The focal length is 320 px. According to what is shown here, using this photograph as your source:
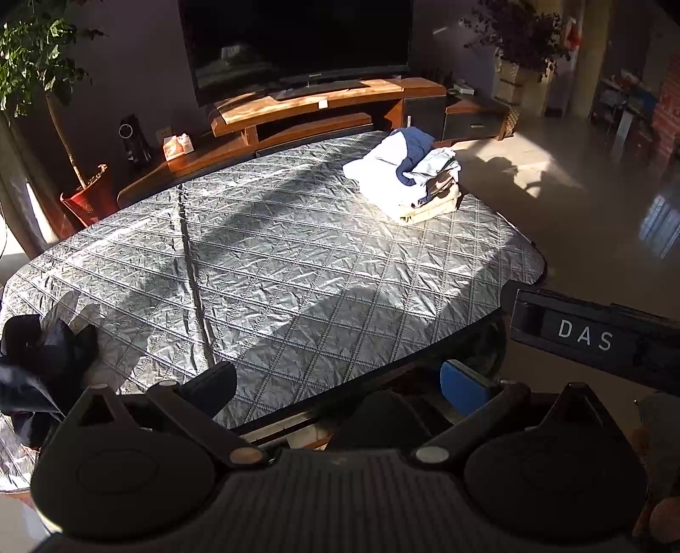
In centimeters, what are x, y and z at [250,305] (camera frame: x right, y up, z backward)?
(-14.0, -2.6, -49.2)

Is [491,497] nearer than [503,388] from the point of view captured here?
Yes

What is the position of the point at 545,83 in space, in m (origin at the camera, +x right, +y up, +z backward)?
(2.002, 1.982, -2.067)

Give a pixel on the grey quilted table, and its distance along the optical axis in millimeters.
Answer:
(276, 263), 547 millimeters

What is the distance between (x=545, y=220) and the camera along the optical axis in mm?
1257

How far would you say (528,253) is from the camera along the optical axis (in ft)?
1.805

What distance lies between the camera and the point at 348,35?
1.103 metres

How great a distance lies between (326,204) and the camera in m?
0.653

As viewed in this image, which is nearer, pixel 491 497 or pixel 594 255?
pixel 491 497

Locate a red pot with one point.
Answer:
(87, 200)

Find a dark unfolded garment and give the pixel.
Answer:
[40, 366]

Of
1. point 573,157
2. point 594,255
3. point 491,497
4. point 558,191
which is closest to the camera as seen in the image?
point 491,497

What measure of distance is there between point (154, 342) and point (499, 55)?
2.458 metres

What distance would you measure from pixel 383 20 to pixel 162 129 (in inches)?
45.54

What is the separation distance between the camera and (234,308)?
0.490m

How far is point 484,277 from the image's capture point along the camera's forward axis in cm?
51.4

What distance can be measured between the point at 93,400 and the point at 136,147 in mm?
1455

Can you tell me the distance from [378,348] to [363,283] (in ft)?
0.397

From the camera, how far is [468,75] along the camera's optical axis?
5.669 feet

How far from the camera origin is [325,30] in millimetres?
1050
